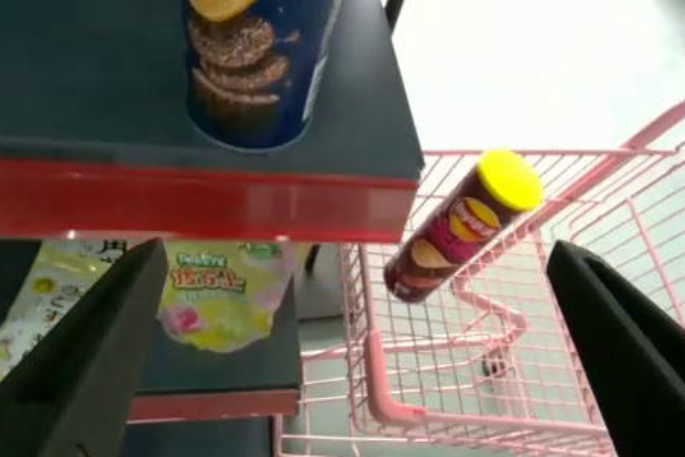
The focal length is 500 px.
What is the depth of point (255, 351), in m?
0.634
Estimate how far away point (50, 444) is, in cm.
6.8
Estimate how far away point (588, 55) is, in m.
2.188
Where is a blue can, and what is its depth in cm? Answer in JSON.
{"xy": [255, 38], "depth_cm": 19.5}
